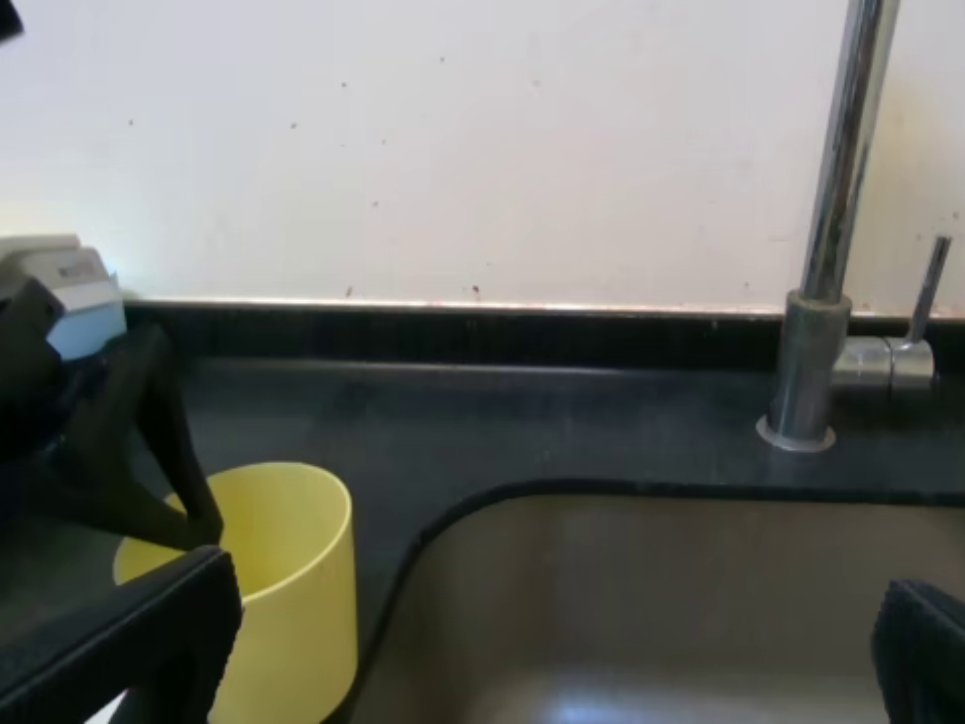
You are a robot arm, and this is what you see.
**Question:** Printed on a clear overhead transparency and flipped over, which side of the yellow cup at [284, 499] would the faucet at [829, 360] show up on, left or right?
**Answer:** left

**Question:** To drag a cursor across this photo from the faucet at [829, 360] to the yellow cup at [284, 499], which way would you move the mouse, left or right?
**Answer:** left

